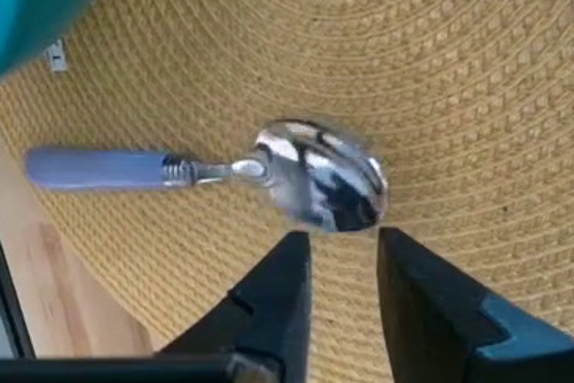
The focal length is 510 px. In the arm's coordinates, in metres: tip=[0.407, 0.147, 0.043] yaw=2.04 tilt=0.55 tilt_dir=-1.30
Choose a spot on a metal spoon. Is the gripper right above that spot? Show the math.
Metal spoon: pixel (319, 173)
Spot straight below the gripper: (410, 199)
Error right in the image ≈ -0.025 m
Error up in the image ≈ 0.006 m
Image right, in the arm's axes = (cos(yaw), sin(yaw)) = (cos(2.04), sin(2.04)) = (-0.452, 0.892)
Image up, in the arm's axes = (-sin(yaw), cos(yaw)) = (-0.892, -0.452)
Move = error right × image right + error up × image up = -0.025 × (-0.452, 0.892) + 0.006 × (-0.892, -0.452) = (0.006, -0.025) m
Goal = tip + move = (0.407, 0.147) + (0.006, -0.025) = (0.413, 0.122) m
Length of the move = √(0.006² + (-0.025)²) = 0.026 m
Lined up (within 0.02 m)? 0.026 ≥ 0.02, so no
